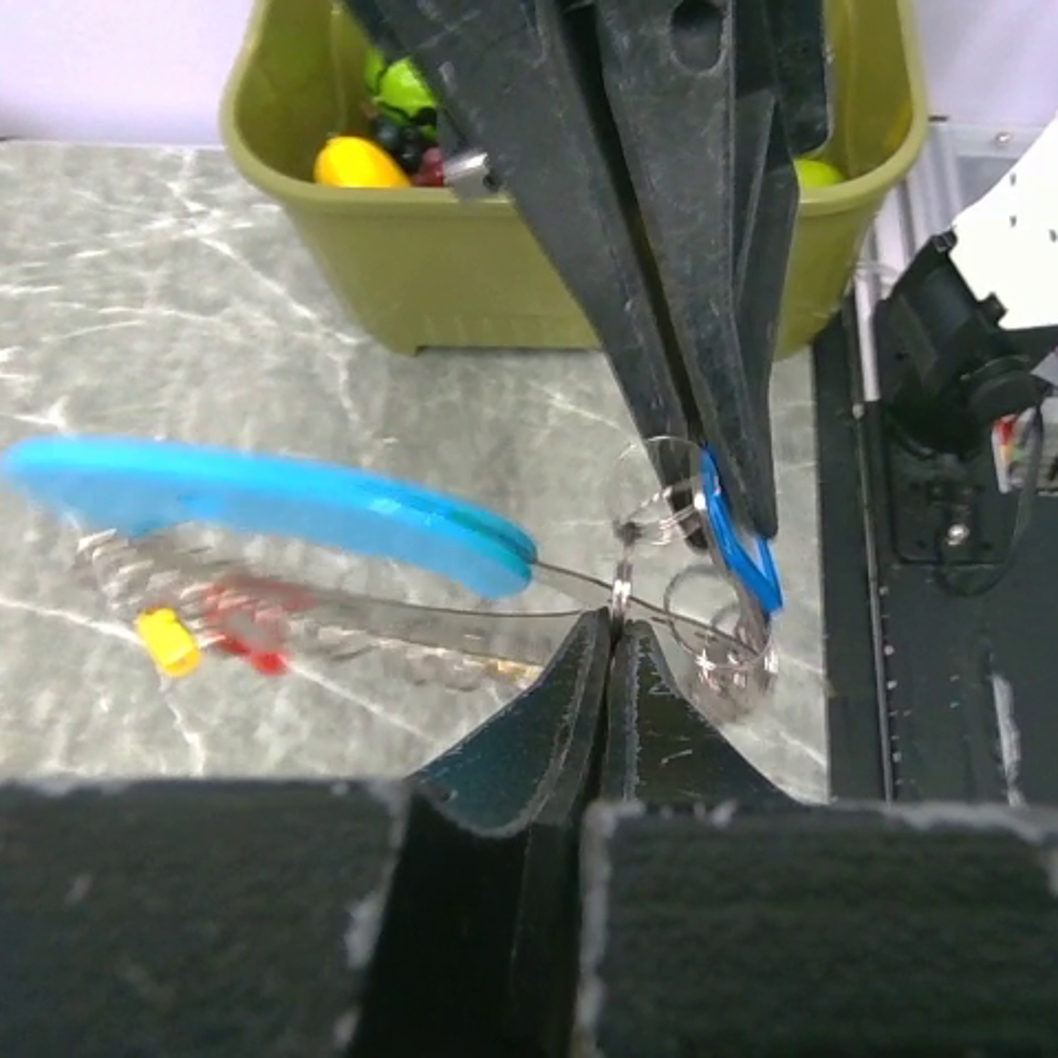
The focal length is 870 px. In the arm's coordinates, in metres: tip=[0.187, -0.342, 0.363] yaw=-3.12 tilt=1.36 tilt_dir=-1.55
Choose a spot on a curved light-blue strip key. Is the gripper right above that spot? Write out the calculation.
Curved light-blue strip key: pixel (757, 571)
Where the gripper would land: (651, 866)
Gap right in the image ≈ 0.024 m
Gap up in the image ≈ 0.010 m
Image right, in the arm's axes = (cos(yaw), sin(yaw)) = (cos(-3.12), sin(-3.12)) = (-1.000, -0.022)
Image up, in the arm's axes = (-sin(yaw), cos(yaw)) = (0.022, -1.000)
Move = gap right · image right + gap up · image up = 0.024 · (-1.000, -0.022) + 0.010 · (0.022, -1.000) = (-0.024, -0.011) m
Target = tip + move = (0.187, -0.342) + (-0.024, -0.011) = (0.163, -0.353) m
Distance to move = √((-0.024)² + (-0.011)²) = 0.026 m
Lined up (within 0.02 m)? 0.026 ≥ 0.02, so no
